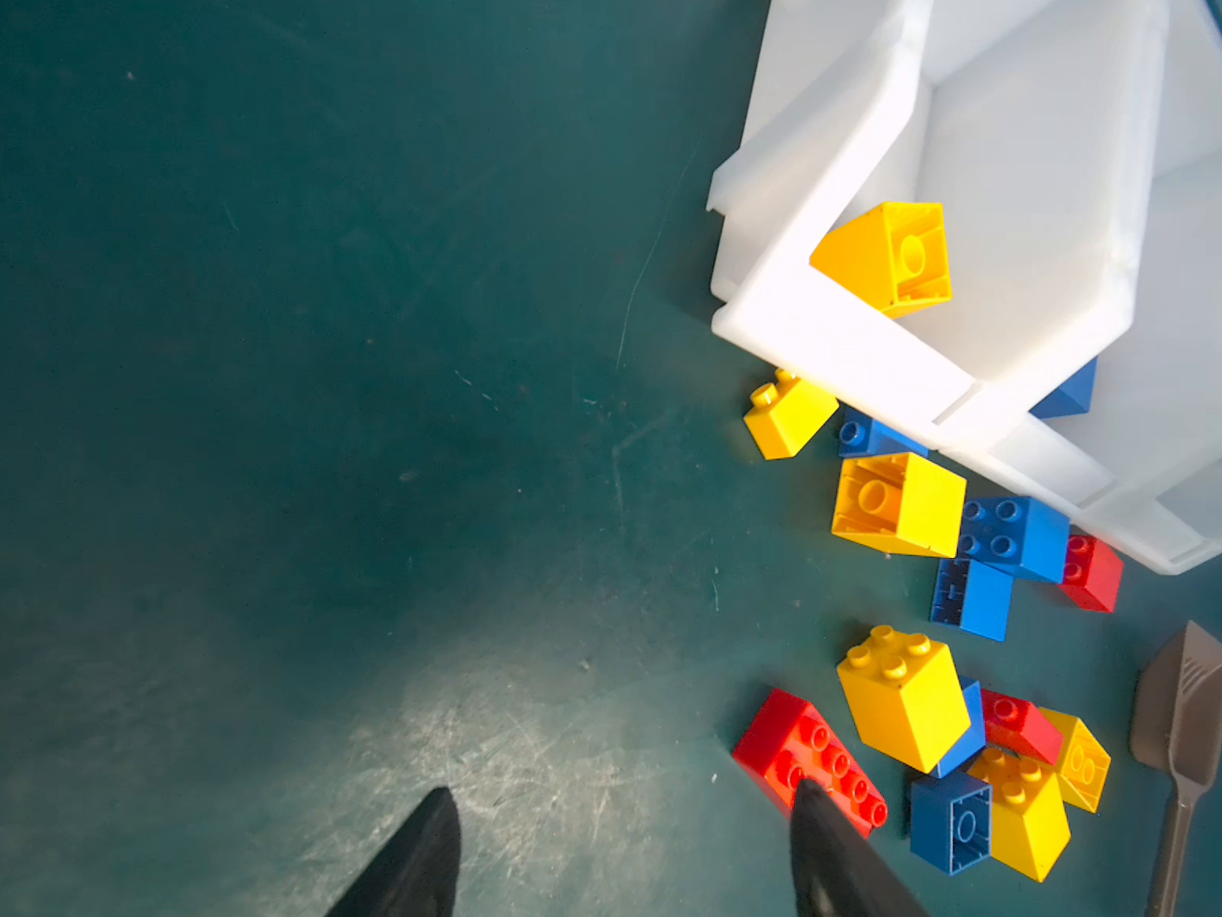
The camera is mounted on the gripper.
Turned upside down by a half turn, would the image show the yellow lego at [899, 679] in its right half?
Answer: No
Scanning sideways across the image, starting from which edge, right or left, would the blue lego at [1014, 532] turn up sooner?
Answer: Right
